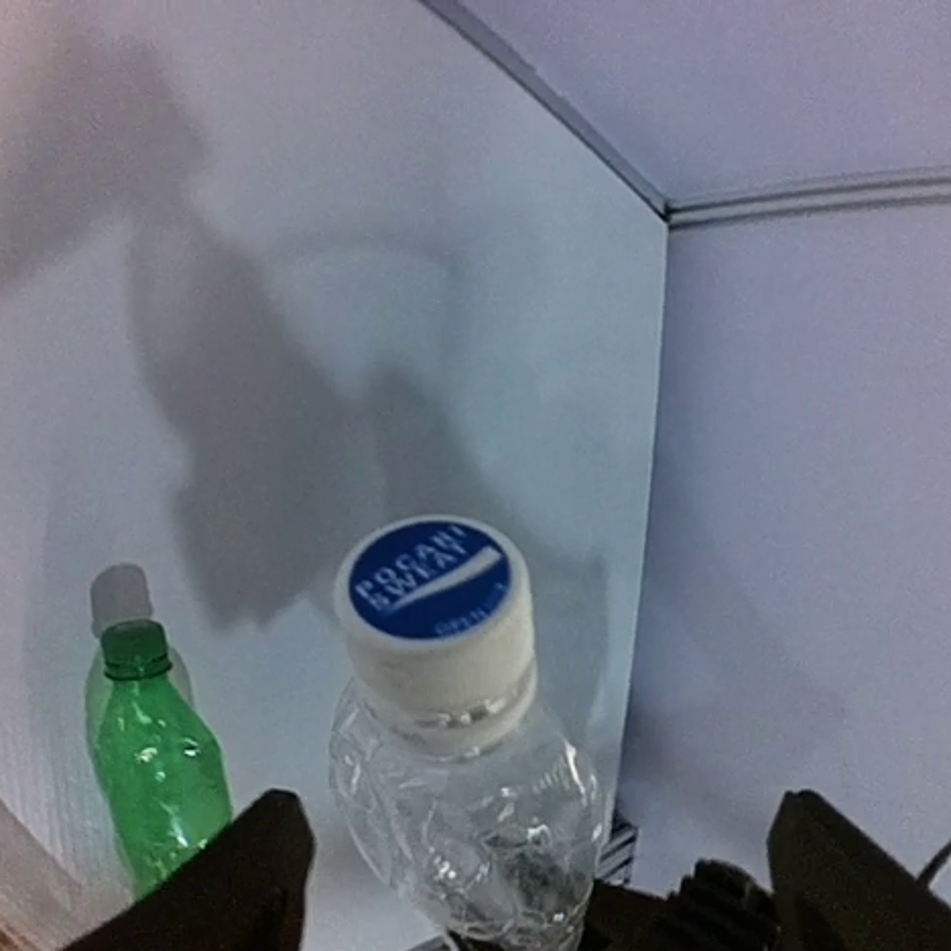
Which side edge of the image does the small dark green plastic cap at (x=133, y=645) manage to be nearer to than the labelled bottle at (x=472, y=803), left or right? left
If the arm carries something sideways from the labelled bottle at (x=472, y=803) to the green bottle at (x=161, y=773), which direction does it move across the picture, right or left? left
Suppose a coordinate system puts the green bottle at (x=161, y=773) at a higher x than the white cap at (x=431, y=590). Toward which image side, right or left, does x increase? left
Suppose the white cap at (x=431, y=590) is rotated so it points at the small dark green plastic cap at (x=133, y=645). Does it then point left or right in the camera's view? left
Would the white cap at (x=431, y=590) need a longer hook than the green bottle at (x=161, y=773) to pull it in to the camera? no
